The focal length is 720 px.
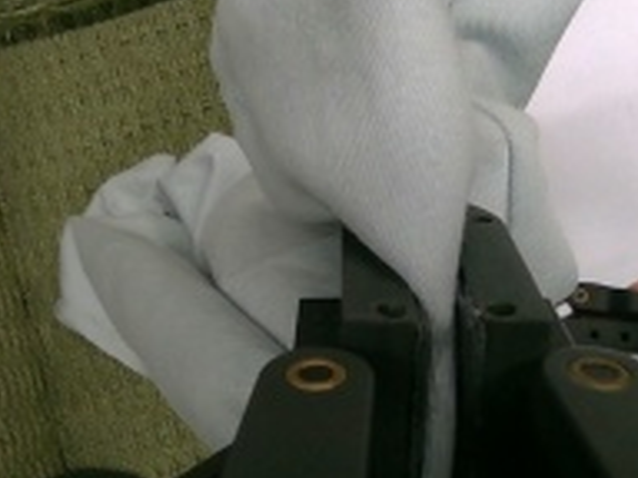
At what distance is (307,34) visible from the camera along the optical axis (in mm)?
97

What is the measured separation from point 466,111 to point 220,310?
89 millimetres

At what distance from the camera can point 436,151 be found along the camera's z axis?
0.089 m

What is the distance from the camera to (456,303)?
0.298 feet

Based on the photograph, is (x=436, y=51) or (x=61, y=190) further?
(x=61, y=190)

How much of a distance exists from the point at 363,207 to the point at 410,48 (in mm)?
21

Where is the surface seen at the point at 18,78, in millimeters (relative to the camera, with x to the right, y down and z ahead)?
(-181, -98, 438)

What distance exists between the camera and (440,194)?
0.090m

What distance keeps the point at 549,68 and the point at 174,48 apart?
22.4 centimetres

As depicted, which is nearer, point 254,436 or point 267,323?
point 254,436

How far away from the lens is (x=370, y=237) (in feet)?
0.309

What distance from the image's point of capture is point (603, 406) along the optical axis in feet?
0.221

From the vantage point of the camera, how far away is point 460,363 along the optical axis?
8.8cm

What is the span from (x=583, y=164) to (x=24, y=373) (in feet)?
1.119

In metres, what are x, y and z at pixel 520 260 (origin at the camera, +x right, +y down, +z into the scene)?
(0.026, 0.003, 0.094)

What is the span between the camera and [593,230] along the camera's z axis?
419 mm

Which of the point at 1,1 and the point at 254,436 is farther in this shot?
the point at 1,1
